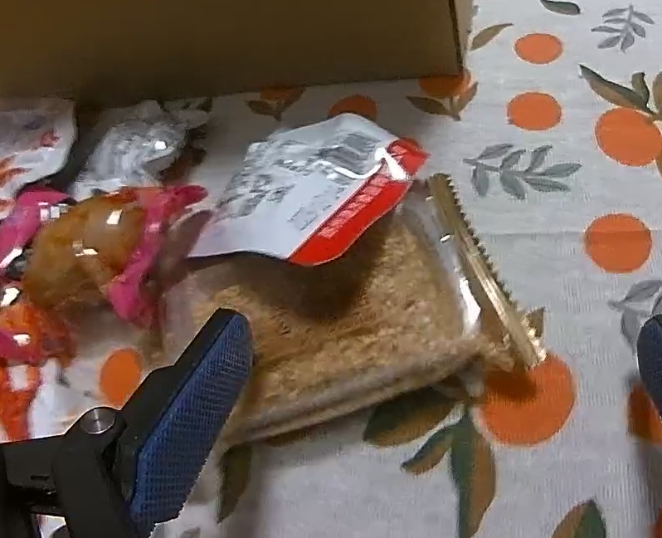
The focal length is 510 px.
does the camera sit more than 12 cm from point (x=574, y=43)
Yes
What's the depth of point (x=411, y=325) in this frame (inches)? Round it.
5 in
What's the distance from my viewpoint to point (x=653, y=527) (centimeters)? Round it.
9 cm
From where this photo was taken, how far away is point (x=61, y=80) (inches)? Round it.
10 in
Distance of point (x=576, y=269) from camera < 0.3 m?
Yes
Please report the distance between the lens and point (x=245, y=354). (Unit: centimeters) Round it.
12 cm
